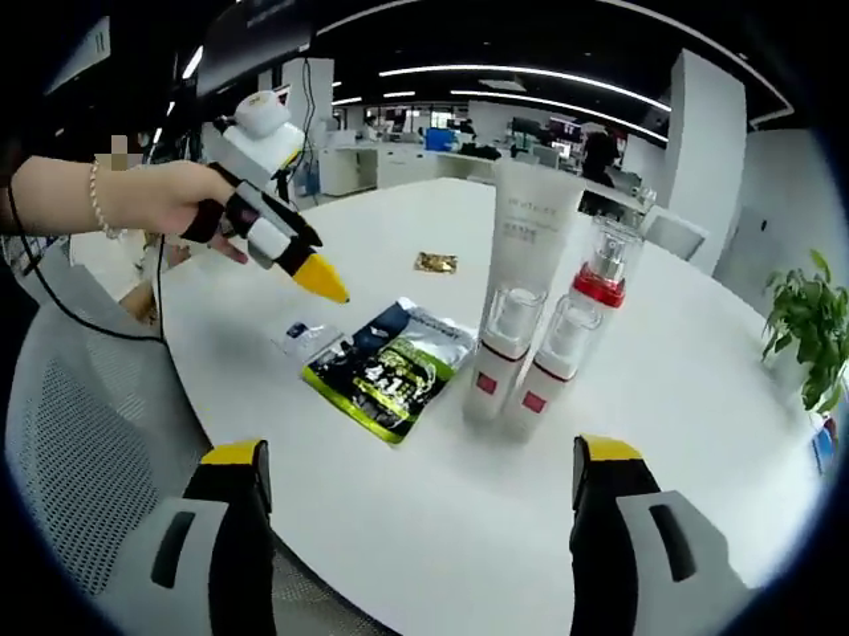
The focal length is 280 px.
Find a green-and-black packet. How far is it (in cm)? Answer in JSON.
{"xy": [388, 371], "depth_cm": 25.4}
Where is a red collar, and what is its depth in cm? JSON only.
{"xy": [600, 286], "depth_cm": 15.4}
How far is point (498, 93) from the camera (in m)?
4.274
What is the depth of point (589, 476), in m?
0.070
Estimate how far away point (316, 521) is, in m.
0.145
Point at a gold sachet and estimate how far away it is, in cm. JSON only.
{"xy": [434, 263], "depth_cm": 44.4}
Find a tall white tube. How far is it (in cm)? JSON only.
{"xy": [532, 223], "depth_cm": 16.9}
